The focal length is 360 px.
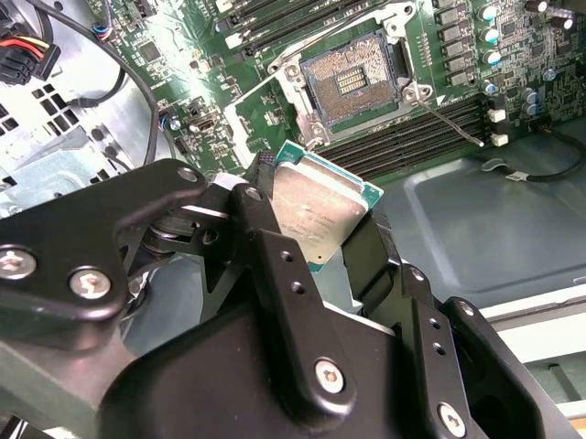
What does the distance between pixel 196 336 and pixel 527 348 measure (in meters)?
0.191

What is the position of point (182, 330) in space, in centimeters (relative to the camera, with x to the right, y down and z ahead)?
(-7.9, 8.3, 26.2)

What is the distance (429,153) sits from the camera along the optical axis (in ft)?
0.937

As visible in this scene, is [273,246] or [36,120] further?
[36,120]

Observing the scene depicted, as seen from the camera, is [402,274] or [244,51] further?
[244,51]

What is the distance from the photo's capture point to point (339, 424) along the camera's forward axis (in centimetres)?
6.2

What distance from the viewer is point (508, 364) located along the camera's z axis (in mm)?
93

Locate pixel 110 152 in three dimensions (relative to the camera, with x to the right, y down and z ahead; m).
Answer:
(-0.152, -0.054, 0.302)

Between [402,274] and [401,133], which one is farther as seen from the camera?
[401,133]

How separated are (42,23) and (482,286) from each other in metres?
0.304

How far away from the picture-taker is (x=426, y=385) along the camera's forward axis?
7.4 cm

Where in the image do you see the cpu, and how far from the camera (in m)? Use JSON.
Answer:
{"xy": [316, 215], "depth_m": 0.149}

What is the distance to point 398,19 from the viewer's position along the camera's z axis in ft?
0.760

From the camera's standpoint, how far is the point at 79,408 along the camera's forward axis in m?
0.058

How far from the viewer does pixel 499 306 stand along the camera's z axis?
6.85 inches

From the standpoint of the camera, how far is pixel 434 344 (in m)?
0.087

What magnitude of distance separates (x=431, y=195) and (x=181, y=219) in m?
0.219

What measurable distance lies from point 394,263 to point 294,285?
0.178 feet
